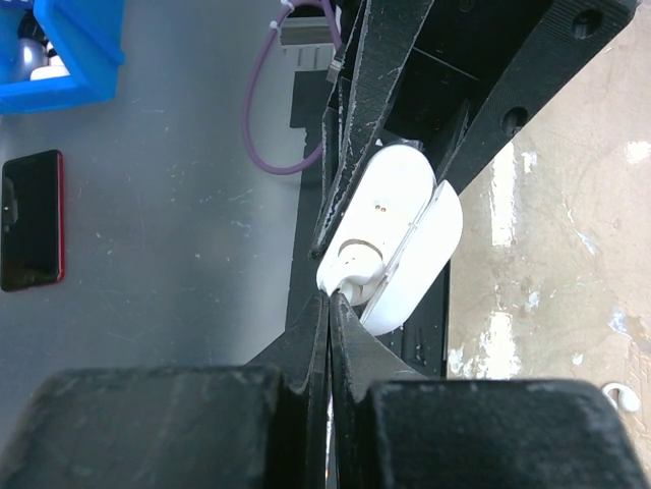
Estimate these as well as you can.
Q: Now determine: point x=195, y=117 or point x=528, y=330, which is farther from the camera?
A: point x=195, y=117
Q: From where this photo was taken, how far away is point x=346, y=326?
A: 10.4 centimetres
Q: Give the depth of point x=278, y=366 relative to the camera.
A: 7.8 centimetres
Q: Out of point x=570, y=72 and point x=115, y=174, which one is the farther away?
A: point x=115, y=174
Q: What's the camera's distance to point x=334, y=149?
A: 17.9 centimetres
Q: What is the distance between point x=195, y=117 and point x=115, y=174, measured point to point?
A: 11.2 centimetres
